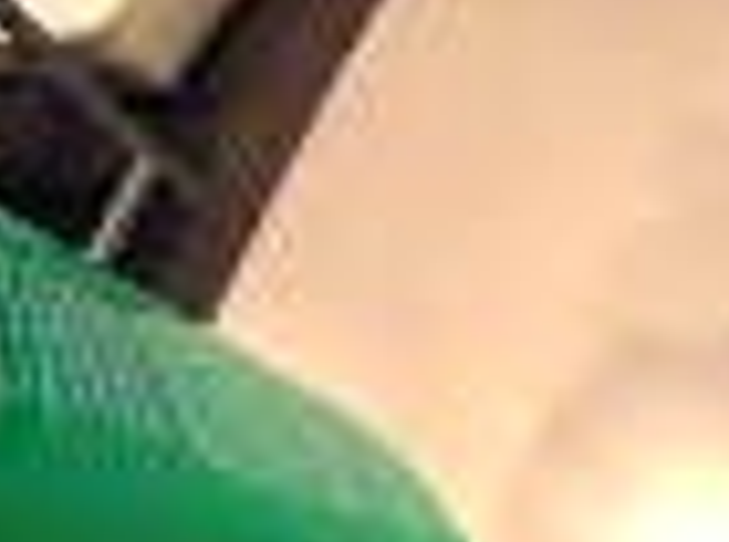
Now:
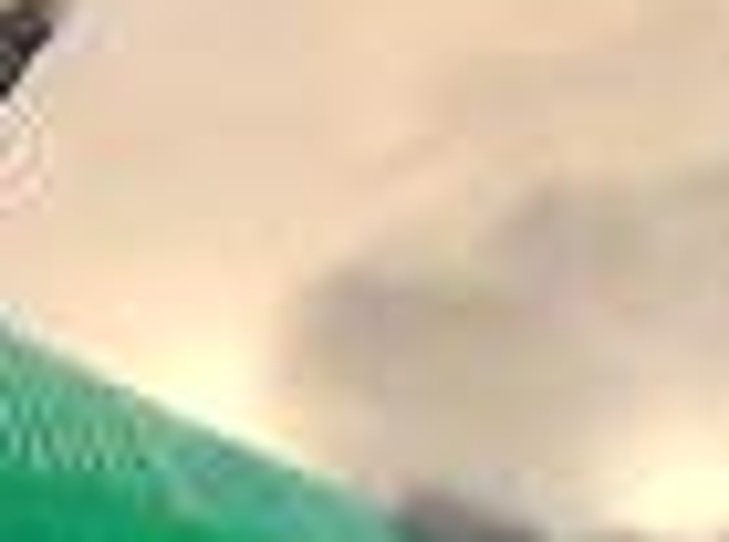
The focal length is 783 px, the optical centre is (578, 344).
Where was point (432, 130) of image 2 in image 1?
[676, 222]
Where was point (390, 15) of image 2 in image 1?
[625, 142]
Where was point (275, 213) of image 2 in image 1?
[583, 269]
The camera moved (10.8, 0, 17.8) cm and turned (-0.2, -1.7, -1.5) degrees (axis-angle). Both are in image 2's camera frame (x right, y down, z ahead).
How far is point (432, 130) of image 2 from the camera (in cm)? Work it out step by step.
Match in image 1: (676, 222)
Lens distortion: small
Without the rotation = (676, 222) rotated by (0.2, 1.7, 1.5) degrees = (703, 222)
Parallax in x = 703 - 432 = 271 px
Pixels from centre = 703 - 578 = 125 px
Depth = (focal length · move right - pixels from centre · move ahead) / parallax = (783 · 10.8 - 125 · 17.8) / 271 = (8456.4 - 2225) / 271 = 6231.4 / 271 = 23.0 cm
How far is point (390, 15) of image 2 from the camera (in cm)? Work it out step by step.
Match in image 1: (625, 142)
Lens distortion: too large to triangulate
Estimated depth ≈ 25.8 cm
